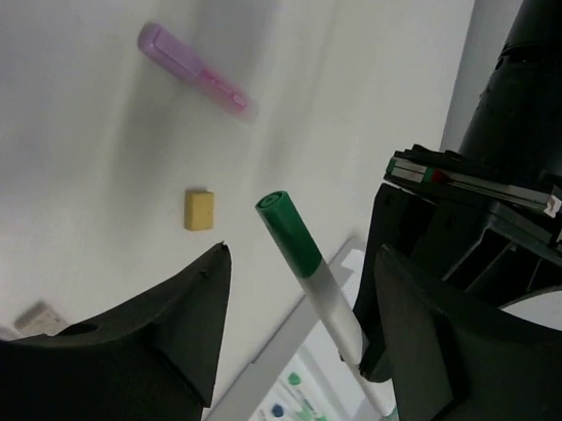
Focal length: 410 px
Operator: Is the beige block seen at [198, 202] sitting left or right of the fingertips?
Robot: I'd say left.
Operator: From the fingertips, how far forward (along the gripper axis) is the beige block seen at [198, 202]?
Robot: Roughly 13.8 centimetres ahead of the tips.
